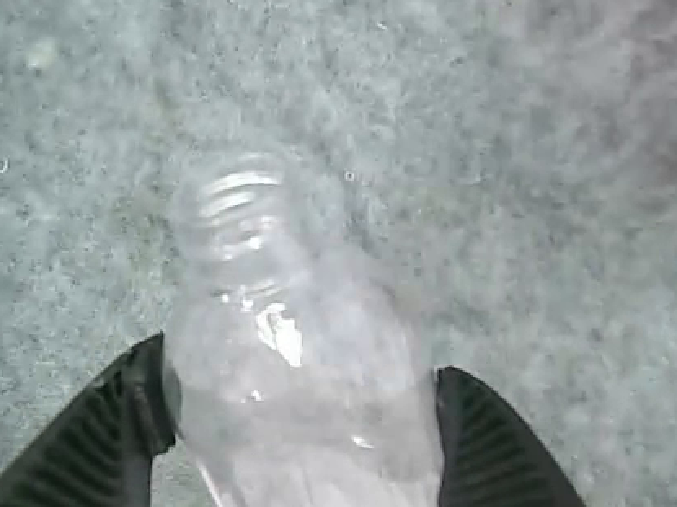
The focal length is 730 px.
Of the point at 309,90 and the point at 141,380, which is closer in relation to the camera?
the point at 141,380

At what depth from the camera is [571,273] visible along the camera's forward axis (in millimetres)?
210

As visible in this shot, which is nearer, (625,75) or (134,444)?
(134,444)

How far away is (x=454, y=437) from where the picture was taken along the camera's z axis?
0.110 metres

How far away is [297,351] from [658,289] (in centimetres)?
13.2

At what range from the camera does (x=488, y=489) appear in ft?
0.322

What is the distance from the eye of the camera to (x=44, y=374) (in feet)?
0.713

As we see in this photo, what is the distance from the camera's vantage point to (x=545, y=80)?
18.9cm

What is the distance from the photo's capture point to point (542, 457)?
0.104 m

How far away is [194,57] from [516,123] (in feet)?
0.275

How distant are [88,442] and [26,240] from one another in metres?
0.113

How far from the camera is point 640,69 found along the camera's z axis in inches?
7.45

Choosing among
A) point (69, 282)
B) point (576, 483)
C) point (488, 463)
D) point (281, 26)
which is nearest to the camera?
point (488, 463)

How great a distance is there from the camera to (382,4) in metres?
0.181

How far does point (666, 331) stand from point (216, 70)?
0.483 feet

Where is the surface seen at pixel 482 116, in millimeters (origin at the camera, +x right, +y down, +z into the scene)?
(37, -35, 192)

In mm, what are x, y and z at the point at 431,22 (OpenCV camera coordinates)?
(23, -57, 183)

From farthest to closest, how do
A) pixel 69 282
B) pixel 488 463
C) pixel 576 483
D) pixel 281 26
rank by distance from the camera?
pixel 576 483 → pixel 69 282 → pixel 281 26 → pixel 488 463

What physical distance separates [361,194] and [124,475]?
0.115m

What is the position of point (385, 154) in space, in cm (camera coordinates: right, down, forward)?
(1.2, -2.6, 19.5)

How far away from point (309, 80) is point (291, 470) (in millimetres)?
103

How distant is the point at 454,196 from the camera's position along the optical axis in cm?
20.0

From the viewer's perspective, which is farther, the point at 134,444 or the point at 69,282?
the point at 69,282
